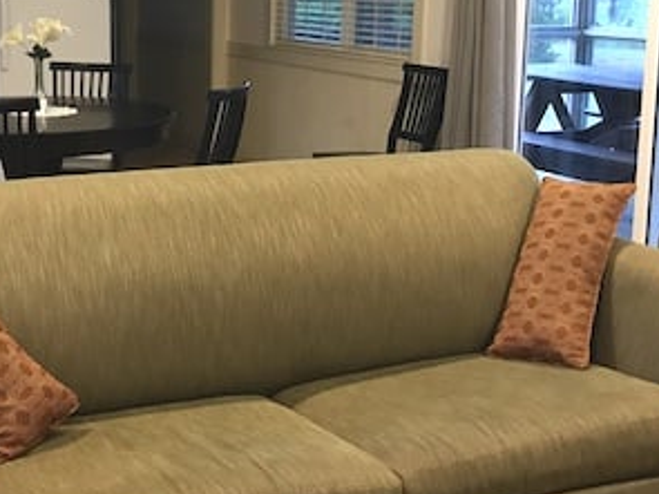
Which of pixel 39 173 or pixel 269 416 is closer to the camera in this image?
pixel 269 416

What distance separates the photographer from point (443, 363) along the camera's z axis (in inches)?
103

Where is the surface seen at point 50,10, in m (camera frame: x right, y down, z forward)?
(-1.51, -1.28, 5.82)

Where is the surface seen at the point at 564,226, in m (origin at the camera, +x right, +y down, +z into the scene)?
(0.56, -0.05, 2.71)

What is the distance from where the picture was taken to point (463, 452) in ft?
6.94

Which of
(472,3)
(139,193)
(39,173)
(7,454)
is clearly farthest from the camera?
(472,3)

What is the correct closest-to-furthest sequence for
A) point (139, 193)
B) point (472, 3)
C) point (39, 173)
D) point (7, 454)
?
point (7, 454) → point (139, 193) → point (39, 173) → point (472, 3)

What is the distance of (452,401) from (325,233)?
1.58ft

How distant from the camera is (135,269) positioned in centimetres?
231

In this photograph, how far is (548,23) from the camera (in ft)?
16.2

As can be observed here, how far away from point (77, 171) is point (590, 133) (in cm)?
230

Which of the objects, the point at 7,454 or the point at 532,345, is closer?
the point at 7,454

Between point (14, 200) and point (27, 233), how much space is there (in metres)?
0.09

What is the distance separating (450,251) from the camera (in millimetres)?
2684

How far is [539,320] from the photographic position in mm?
2632

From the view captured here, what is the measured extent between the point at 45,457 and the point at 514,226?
4.39ft

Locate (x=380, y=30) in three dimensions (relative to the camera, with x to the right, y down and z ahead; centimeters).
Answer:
(27, -114, 583)

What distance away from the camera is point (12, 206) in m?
2.27

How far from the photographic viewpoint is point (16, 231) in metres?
2.24

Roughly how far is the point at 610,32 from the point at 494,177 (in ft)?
6.71

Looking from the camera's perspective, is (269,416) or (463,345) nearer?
(269,416)

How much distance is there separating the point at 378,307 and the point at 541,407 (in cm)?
45

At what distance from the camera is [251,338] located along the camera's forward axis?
243 cm
